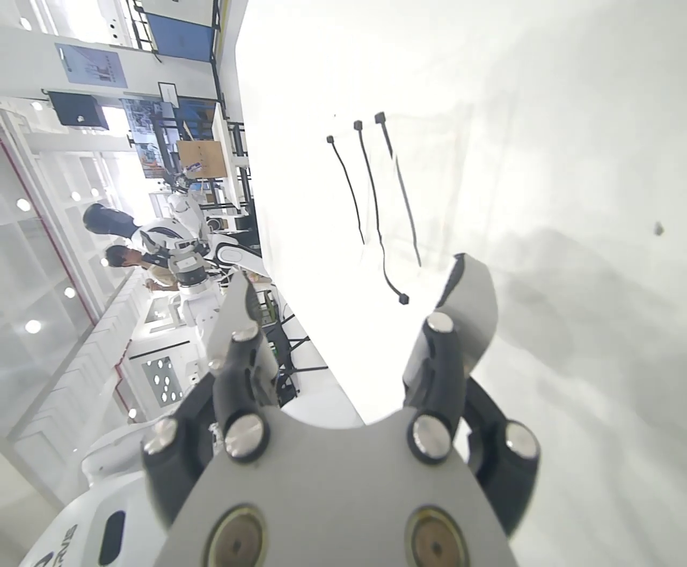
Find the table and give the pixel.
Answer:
(536, 133)

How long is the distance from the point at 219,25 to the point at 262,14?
170.56 inches

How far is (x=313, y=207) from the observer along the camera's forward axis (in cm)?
34.0

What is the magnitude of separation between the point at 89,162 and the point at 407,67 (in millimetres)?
6719

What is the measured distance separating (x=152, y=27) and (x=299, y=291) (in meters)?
4.844

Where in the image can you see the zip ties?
[373,186]

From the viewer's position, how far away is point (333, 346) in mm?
374

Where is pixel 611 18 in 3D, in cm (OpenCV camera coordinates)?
(8.9, -8.6, 8.1)

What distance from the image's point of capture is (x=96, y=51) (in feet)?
11.125

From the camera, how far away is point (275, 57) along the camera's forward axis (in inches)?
13.91

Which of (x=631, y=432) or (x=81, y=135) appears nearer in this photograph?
(x=631, y=432)

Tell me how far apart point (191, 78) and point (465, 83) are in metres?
5.499

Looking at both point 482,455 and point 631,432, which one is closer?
point 482,455

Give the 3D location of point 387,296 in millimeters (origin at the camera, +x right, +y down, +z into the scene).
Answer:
(37, 24, 223)

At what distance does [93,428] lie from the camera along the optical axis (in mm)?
3572

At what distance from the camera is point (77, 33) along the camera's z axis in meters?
3.405

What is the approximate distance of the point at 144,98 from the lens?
372.6 cm

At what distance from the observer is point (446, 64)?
13.4cm

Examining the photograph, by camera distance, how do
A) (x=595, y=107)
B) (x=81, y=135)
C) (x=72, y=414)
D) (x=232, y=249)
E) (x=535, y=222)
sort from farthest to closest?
(x=81, y=135) → (x=72, y=414) → (x=232, y=249) → (x=535, y=222) → (x=595, y=107)
